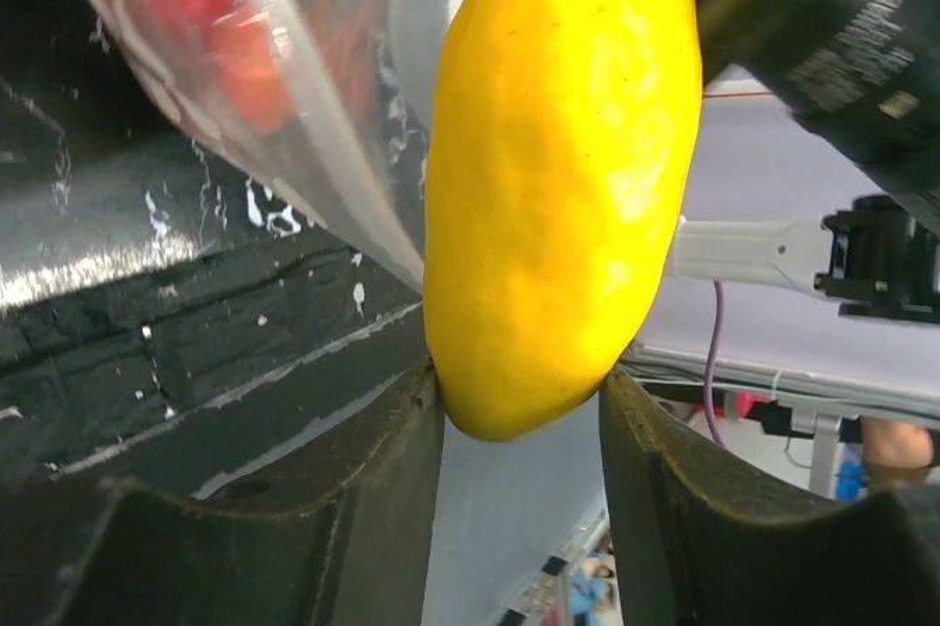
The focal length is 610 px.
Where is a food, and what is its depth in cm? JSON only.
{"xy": [568, 100], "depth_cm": 10.6}
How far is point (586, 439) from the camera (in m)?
0.917
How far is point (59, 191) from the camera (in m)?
0.315
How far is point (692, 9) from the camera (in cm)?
11.9
